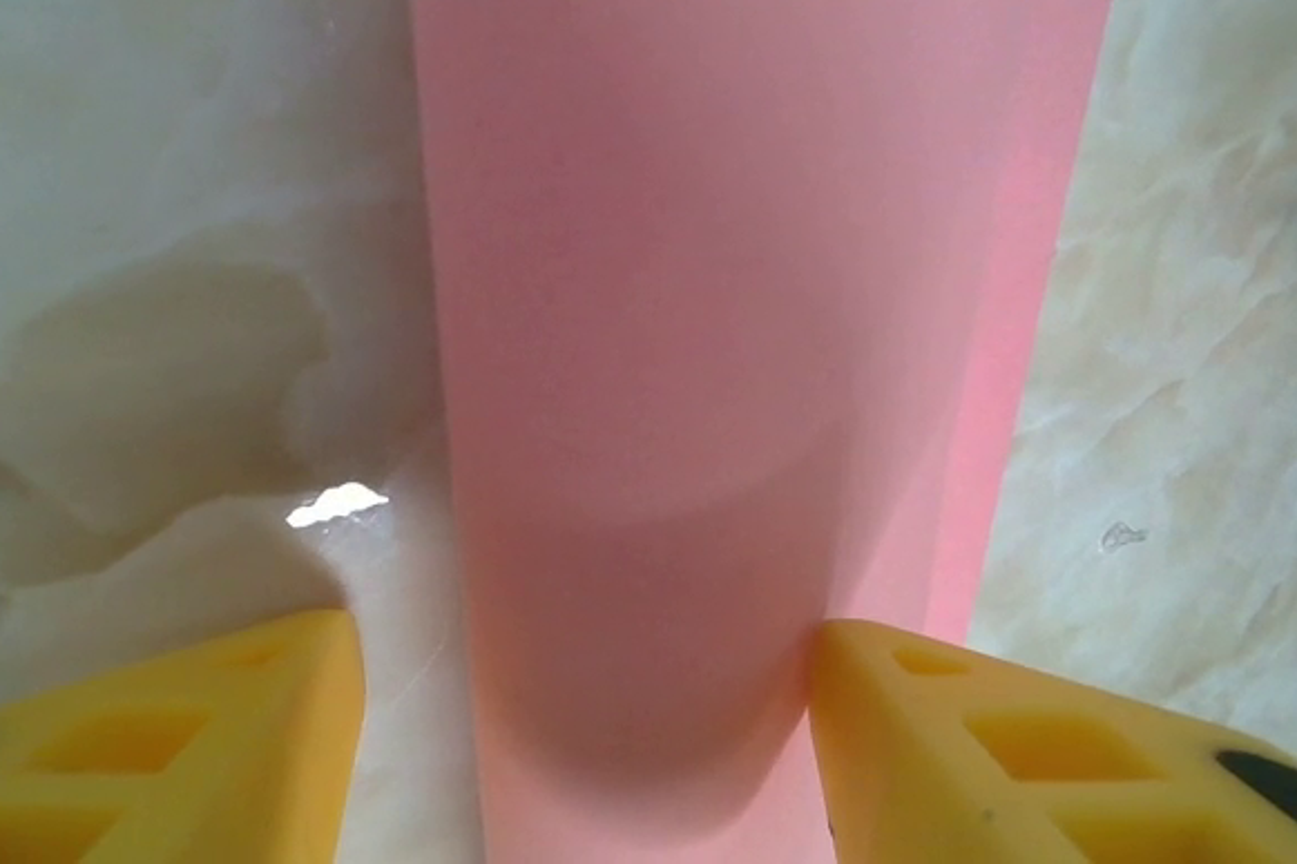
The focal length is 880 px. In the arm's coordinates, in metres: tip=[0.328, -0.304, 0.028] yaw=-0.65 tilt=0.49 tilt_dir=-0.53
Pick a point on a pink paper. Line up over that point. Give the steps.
Pink paper: at (757, 50)
Spot straight below the gripper: (585, 650)
Gap right in the image ~ 0.016 m
Gap up in the image ~ 0.061 m
Image right, in the arm's axes = (cos(yaw), sin(yaw)) = (cos(-0.65), sin(-0.65)) = (0.796, -0.605)
Image up, in the arm's axes = (-sin(yaw), cos(yaw)) = (0.605, 0.796)
Move = gap right * image right + gap up * image up = 0.016 * (0.796, -0.605) + 0.061 * (0.605, 0.796) = (0.050, 0.039) m
Target = tip + move = (0.328, -0.304) + (0.050, 0.039) = (0.378, -0.265) m
Length of the move = sqrt(0.050**2 + 0.039**2) = 0.063 m
Lined up already (within 0.02 m)? 0.063 >= 0.02, so no
